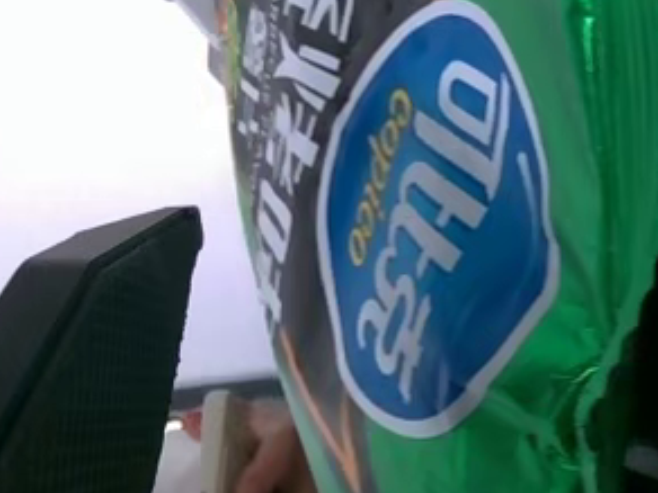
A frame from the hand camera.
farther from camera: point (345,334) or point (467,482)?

Point (345,334)

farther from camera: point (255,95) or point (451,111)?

Point (255,95)

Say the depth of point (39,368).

7.0 cm

